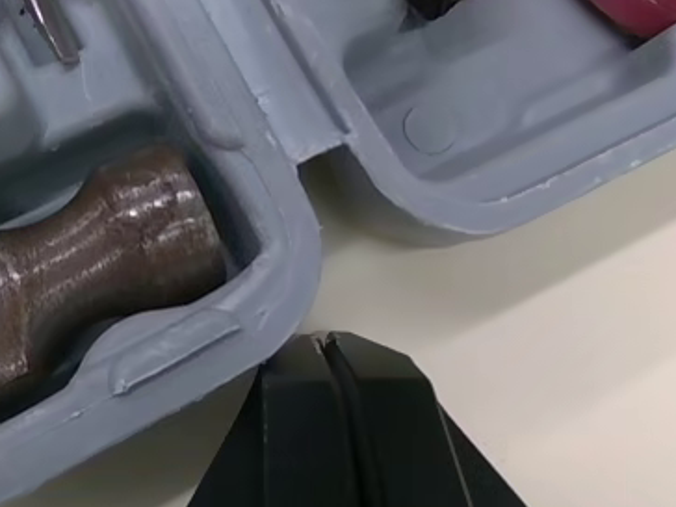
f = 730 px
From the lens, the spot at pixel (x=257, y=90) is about 9.2 centimetres away.
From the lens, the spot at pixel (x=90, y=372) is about 7.9 centimetres away.
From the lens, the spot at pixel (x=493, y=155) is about 10.6 centimetres away.
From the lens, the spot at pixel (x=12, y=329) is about 7.8 centimetres away.
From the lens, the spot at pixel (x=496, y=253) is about 11.4 centimetres away.
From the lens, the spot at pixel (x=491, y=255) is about 11.3 centimetres away.
